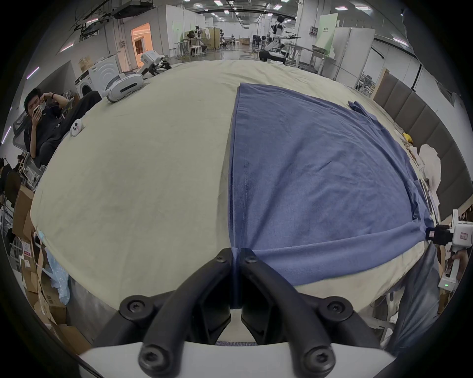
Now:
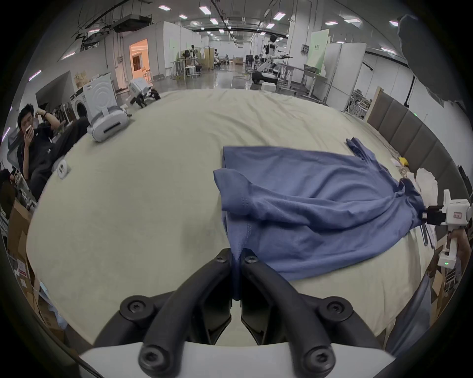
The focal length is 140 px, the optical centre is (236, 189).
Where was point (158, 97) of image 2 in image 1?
[169, 67]
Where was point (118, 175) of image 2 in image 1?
[138, 114]
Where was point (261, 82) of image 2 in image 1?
[268, 60]
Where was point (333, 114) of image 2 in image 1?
[338, 85]
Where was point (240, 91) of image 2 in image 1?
[248, 61]
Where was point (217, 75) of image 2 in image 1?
[223, 54]
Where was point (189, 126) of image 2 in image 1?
[204, 81]
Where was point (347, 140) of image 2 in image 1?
[349, 102]
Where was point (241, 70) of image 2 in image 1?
[248, 49]
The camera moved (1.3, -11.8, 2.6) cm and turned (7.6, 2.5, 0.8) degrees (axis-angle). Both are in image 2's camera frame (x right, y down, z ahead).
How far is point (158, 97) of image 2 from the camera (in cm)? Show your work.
In image 1: (169, 67)
Lens distortion: too large to triangulate
Depth by eye ≈ 62.1 cm
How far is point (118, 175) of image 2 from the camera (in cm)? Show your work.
In image 1: (138, 114)
Lens distortion: too large to triangulate
Depth by eye ≈ 25.1 cm
